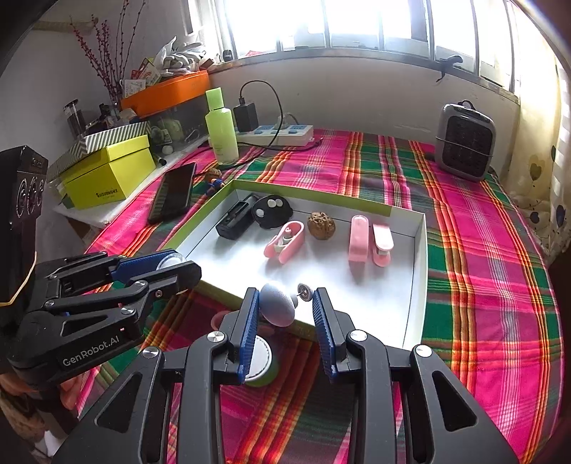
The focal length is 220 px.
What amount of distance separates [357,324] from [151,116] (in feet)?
2.232

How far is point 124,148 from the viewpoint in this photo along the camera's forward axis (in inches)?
14.26

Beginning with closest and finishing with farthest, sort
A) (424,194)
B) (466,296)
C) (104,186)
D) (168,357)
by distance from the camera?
1. (168,357)
2. (466,296)
3. (424,194)
4. (104,186)

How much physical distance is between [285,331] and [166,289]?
0.322ft

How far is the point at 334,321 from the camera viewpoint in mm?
87

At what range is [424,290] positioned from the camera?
0.137 m

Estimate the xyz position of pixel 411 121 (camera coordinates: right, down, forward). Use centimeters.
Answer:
(33.8, -31.3, 44.7)

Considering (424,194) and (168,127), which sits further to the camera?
(168,127)

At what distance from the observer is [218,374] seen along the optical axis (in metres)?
0.064

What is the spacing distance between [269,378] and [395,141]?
50.4 cm

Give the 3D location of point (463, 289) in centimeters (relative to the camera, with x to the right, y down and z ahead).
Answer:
(17.8, 4.9, 15.9)

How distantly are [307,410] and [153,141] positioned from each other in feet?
2.369

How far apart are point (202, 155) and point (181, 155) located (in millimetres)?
93

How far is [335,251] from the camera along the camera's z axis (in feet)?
0.718

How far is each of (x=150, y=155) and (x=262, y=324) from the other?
20.55 inches

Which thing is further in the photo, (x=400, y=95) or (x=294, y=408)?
(x=400, y=95)

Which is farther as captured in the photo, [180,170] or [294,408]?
[180,170]

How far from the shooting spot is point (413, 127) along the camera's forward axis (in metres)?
0.454

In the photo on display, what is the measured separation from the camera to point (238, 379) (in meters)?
0.065

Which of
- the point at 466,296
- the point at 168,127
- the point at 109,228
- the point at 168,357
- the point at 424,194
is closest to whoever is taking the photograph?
the point at 168,357

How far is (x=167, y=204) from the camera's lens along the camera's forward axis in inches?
12.44

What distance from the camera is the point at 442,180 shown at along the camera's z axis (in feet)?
0.976

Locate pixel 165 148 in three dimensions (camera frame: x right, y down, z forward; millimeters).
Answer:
(-342, -266, 534)
